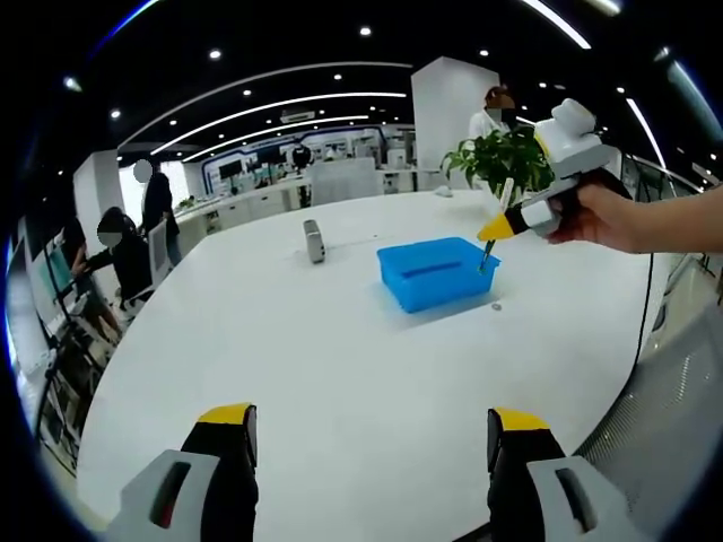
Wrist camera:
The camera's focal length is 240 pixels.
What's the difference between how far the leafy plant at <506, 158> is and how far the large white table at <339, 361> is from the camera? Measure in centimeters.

My estimate is 24.9 cm.

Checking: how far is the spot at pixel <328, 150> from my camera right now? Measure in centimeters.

Close to 437.1 cm.

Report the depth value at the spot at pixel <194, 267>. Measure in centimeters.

58.6 cm.

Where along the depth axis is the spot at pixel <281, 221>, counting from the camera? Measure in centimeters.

Roughly 85.4 cm from the viewpoint.

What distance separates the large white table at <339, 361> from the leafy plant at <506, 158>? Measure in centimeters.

Approximately 66.5 cm.

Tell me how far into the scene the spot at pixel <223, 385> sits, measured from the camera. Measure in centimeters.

23.7 cm or so.

